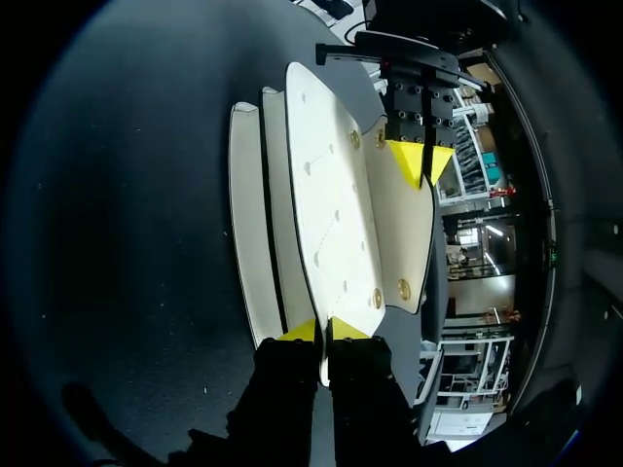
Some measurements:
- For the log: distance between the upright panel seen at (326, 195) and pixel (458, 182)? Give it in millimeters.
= 2788
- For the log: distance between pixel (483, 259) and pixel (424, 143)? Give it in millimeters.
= 5466
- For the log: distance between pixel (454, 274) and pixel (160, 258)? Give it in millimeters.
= 5655
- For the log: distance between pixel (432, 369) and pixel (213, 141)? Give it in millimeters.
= 1700
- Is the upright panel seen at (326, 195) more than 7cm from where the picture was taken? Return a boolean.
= True
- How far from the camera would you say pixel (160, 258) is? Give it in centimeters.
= 8.4
